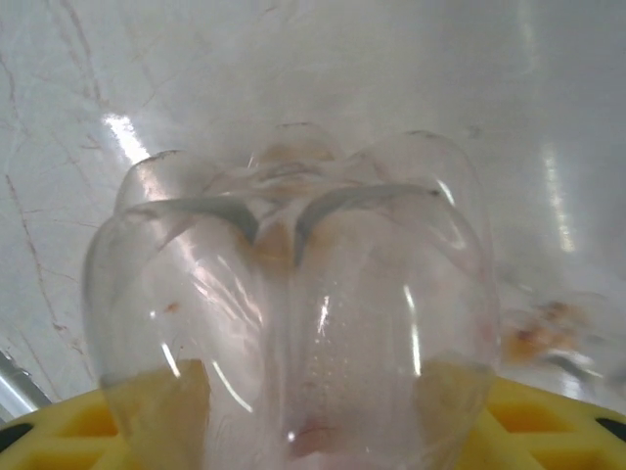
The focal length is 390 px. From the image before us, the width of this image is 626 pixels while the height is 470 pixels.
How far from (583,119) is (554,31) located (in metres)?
0.028

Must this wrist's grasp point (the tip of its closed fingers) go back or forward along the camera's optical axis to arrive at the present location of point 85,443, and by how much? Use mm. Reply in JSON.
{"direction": "back", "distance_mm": 35}

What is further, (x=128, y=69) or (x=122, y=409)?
(x=128, y=69)

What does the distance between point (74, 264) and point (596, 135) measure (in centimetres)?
16.7

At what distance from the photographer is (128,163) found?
11.1 cm

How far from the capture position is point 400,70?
0.106 meters

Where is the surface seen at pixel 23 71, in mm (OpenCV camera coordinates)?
(-75, -44, 101)

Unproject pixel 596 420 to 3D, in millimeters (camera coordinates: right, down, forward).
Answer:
(47, 30, 62)

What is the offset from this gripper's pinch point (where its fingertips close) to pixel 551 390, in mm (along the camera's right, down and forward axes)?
(97, 27, 60)

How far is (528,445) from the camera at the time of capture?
0.057m

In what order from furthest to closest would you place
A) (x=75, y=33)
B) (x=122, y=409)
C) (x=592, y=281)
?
(x=592, y=281) → (x=75, y=33) → (x=122, y=409)

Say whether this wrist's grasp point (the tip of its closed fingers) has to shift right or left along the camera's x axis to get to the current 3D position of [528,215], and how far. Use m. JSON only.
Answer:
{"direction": "right", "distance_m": 0.072}

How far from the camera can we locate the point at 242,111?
0.353 feet

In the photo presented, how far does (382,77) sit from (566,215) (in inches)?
3.03

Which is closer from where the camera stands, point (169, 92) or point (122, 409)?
point (122, 409)

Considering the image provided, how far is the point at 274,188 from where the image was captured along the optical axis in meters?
0.084

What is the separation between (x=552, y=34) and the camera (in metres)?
0.105

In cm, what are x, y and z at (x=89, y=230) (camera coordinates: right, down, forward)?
(-6.8, -0.2, 11.8)

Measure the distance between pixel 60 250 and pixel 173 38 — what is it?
0.073 meters

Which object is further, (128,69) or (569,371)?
(569,371)

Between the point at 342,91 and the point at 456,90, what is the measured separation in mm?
33

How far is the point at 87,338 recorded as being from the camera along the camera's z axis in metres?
0.130

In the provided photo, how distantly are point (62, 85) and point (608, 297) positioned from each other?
19.1cm

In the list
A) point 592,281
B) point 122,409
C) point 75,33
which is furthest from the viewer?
point 592,281

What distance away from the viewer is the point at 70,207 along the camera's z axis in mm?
115

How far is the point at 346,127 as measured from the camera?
111 millimetres

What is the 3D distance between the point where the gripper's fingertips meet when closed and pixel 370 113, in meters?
0.074
